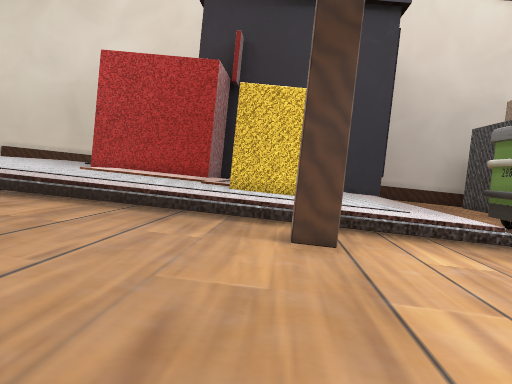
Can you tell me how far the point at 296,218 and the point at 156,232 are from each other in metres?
0.18

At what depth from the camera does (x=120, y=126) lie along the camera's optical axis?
1.67 metres

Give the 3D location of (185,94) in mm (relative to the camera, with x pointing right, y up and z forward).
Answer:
(-261, 361, 1645)

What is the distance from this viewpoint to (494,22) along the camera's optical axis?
2.65 meters

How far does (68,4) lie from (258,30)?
156.5 centimetres

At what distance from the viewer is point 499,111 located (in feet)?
8.76

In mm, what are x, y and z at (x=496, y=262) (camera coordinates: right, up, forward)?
(325, -95, 600)

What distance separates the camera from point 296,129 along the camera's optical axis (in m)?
1.08

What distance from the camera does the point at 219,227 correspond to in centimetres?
65.8

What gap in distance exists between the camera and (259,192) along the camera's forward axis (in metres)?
1.07

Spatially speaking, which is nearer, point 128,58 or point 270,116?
point 270,116

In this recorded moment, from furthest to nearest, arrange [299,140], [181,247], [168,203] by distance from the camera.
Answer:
1. [299,140]
2. [168,203]
3. [181,247]

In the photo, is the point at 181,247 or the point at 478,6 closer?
the point at 181,247

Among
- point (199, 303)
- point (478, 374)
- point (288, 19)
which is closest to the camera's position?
point (478, 374)

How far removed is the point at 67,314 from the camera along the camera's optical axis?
9.58 inches

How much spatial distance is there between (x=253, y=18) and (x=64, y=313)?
188.0cm

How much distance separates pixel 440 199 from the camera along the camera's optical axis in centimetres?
269.4

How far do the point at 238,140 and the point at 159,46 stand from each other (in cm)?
195.6

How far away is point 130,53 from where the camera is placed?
1.65m

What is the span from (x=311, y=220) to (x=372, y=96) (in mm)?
1475

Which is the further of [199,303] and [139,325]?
[199,303]

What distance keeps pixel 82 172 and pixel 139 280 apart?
0.91 m

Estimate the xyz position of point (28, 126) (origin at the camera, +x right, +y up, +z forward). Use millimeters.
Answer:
(-1467, 422, 2865)
